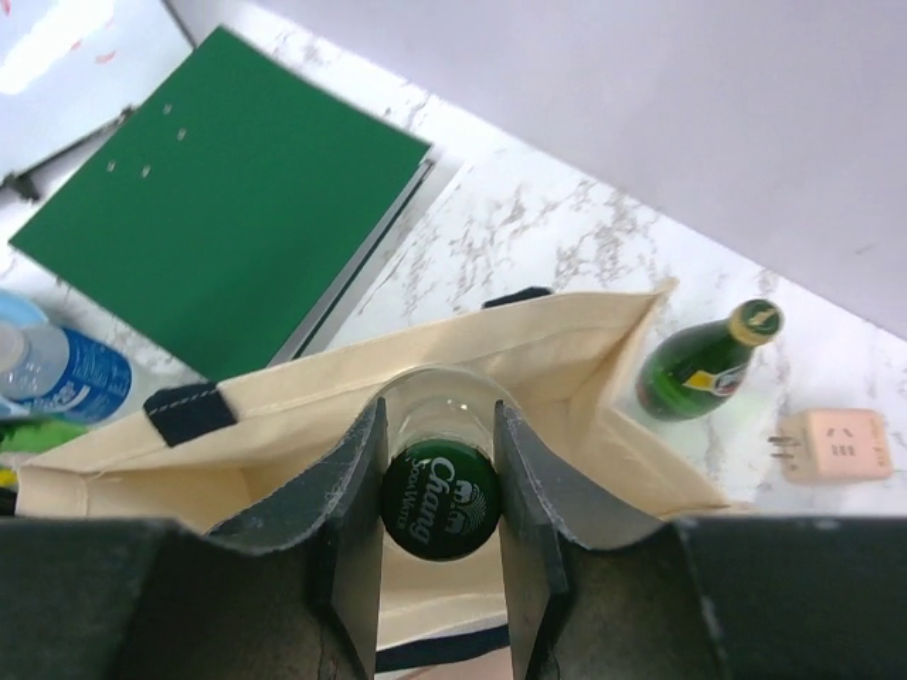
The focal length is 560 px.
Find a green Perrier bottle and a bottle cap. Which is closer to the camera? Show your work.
Green Perrier bottle: at (695, 371), depth ≈ 40.7 cm
Bottle cap: at (440, 488), depth ≈ 12.4 cm
Comparison: 12.4 < 40.7
Closer to the camera: bottle cap
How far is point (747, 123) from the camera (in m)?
0.438
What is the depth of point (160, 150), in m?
0.555
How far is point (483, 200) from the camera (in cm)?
59.9
